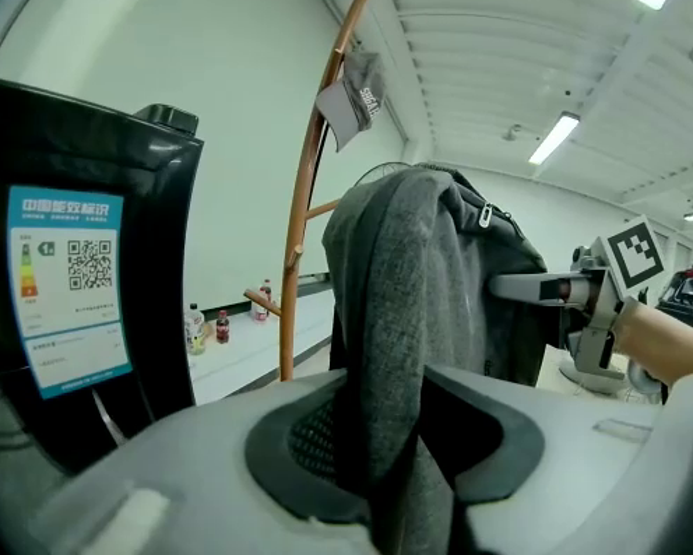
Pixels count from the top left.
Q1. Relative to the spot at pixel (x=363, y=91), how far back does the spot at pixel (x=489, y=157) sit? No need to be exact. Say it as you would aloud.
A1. Ninety-four inches.

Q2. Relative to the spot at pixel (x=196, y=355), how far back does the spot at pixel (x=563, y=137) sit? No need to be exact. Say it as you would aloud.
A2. Thirteen inches.

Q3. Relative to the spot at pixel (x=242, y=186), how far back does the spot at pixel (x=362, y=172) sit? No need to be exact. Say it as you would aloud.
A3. Thirty-eight inches.

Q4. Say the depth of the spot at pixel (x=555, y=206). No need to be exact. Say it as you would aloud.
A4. Eighty-eight inches.

